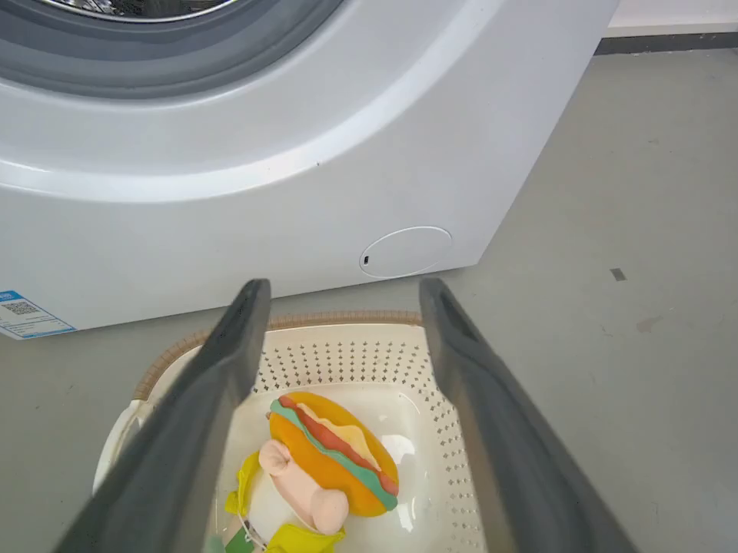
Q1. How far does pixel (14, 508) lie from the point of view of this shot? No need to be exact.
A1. 38cm.

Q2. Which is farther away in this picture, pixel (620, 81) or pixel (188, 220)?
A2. Pixel (620, 81).

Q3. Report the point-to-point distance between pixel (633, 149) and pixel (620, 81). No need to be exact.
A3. 22cm.

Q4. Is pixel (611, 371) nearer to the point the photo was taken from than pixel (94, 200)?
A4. No.

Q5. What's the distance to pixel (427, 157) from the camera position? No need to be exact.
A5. 32cm.

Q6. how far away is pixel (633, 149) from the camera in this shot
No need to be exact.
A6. 70cm.

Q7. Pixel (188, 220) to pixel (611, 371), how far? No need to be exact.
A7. 52cm.

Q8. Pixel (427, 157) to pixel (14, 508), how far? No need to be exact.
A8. 57cm.

